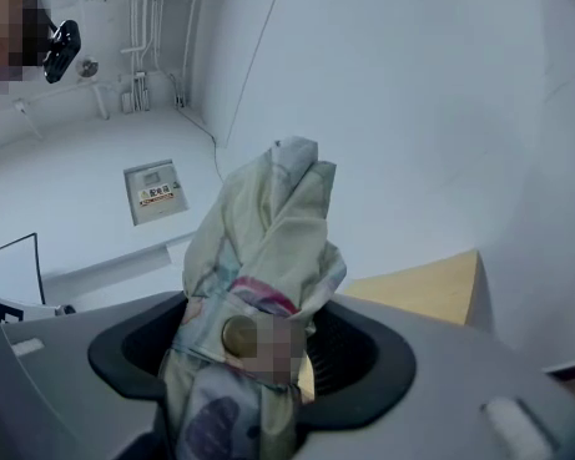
Q1. Along the viewing direction, how far away is the point at (223, 77)?
A. 113.4 cm
B. 52.5 cm
A1. A.

Q2. What's the distance from my viewpoint to the point at (142, 311)?
A. 3.7 cm
B. 6.7 cm
C. 12.4 cm
D. 2.0 cm
A2. B.

Q3. What distance is the point at (171, 202) from the camera at?
A. 227.2 cm
B. 134.3 cm
A3. B.

